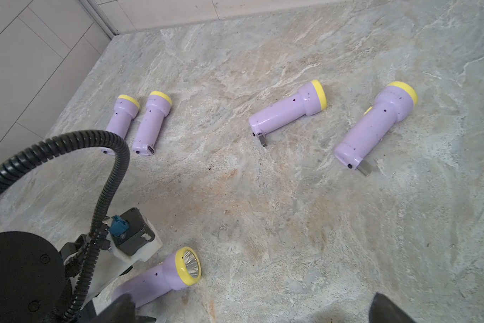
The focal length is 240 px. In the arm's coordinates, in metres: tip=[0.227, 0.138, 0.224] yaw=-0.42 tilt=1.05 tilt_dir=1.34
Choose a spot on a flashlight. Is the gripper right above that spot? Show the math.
Flashlight: at (395, 103)
Where the gripper would land: (309, 319)
Gap right in the image ≈ 0.144 m
Gap up in the image ≈ 0.226 m
Image right, in the arm's axes = (cos(yaw), sin(yaw)) = (cos(-0.42), sin(-0.42)) = (0.913, -0.408)
Image up, in the arm's axes = (-sin(yaw), cos(yaw)) = (0.408, 0.913)
Move = gap right * image right + gap up * image up = 0.144 * (0.913, -0.408) + 0.226 * (0.408, 0.913) = (0.224, 0.148) m
Goal = tip + move = (0.227, 0.138) + (0.224, 0.148) = (0.451, 0.286) m
Distance to move = sqrt(0.224^2 + 0.148^2) = 0.268 m
Lined up (within 0.02 m)? 0.268 >= 0.02, so no
